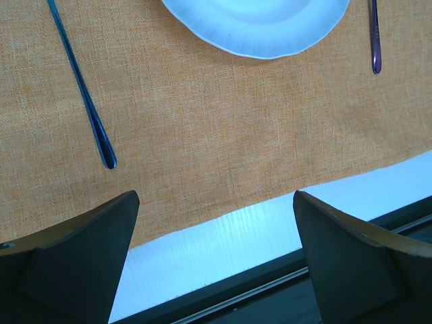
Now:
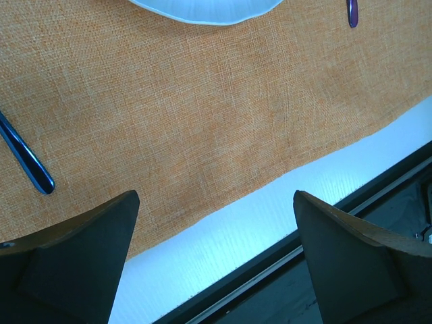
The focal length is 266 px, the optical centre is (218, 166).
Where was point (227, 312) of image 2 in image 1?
[235, 309]
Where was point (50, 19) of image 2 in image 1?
[139, 44]
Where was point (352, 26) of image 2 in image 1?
[375, 73]
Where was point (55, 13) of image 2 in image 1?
[143, 41]
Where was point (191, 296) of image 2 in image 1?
[204, 285]
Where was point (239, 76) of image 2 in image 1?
[271, 101]
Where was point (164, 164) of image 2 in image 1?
[201, 162]
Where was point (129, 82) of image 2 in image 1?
[185, 94]
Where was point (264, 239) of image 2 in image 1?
[277, 247]
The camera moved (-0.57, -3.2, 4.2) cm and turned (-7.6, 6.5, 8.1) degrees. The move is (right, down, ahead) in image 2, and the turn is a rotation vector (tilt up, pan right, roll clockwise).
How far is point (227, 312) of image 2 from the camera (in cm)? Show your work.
In image 1: (235, 309)
Lens distortion: small
Corrected for the turn = (235, 309) rotated by (7.6, -6.5, -8.1) degrees = (221, 264)
Disparity in y = 264 - 312 = -48 px
Pixels from centre = 264 - 166 = 98 px
Depth = (focal length * move down - pixels from centre * move ahead) / disparity = (266 * (-3.2) - 98 * 4.2) / (-48) = (-851.2 - 411.6) / (-48) = -1262.8 / (-48) = 26.3 cm
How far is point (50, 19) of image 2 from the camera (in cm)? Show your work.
In image 1: (139, 44)
Lens distortion: small
Corrected for the turn = (139, 44) rotated by (7.6, -6.5, -8.1) degrees = (76, 8)
Disparity in x = 76 - 50 = 26 px
Pixels from centre = 76 - 218 = -142 px
Depth = (focal length * move right - pixels from centre * move ahead) / disparity = (266 * (-0.57) - (-142) * 4.2) / 26 = (-151.62 - (-596.4)) / 26 = 444.78 / 26 = 17.1 cm
